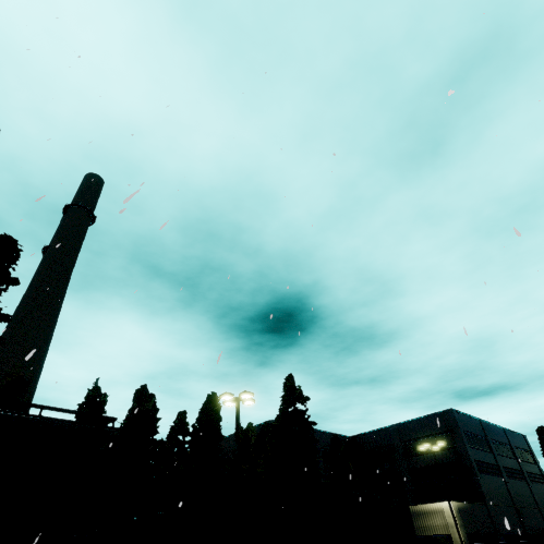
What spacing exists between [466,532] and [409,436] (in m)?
14.0

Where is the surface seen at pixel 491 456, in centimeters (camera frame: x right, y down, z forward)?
(2784, 2364, 4595)

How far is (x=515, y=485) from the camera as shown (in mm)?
46296

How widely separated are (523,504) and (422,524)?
64.8ft

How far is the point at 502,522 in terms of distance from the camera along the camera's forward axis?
39119 mm

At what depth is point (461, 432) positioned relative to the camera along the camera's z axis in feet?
142

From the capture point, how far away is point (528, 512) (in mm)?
44801

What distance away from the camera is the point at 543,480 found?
5406 cm

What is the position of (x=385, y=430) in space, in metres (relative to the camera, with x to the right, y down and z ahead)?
(15.87, 22.47, 50.22)

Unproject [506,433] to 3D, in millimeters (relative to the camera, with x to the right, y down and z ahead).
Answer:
(34358, 23888, 53078)

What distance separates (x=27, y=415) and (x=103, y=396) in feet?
118

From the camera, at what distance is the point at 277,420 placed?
1209 inches

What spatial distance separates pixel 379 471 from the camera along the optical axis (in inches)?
1912

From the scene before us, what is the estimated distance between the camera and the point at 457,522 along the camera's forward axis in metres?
33.2

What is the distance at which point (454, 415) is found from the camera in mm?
44246
